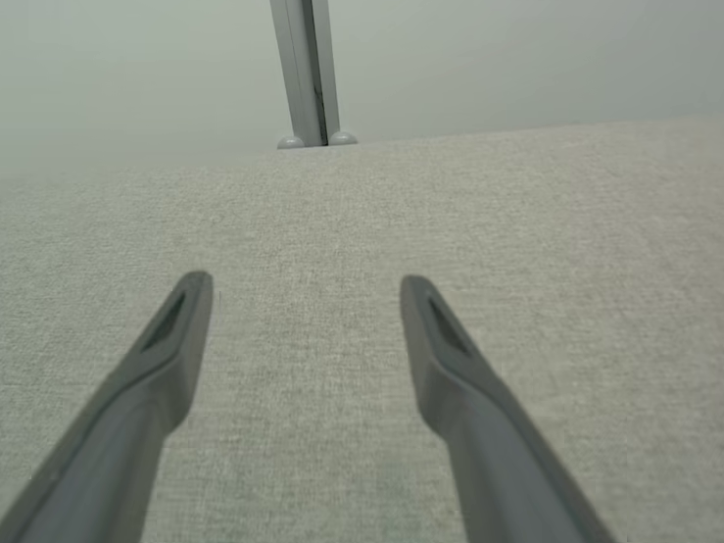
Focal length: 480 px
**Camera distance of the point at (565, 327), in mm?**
approximately 192 mm

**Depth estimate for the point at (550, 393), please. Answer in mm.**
approximately 169 mm

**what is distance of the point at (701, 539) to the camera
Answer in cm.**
approximately 13 cm

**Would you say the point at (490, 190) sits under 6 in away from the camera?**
no

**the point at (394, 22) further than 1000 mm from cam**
no

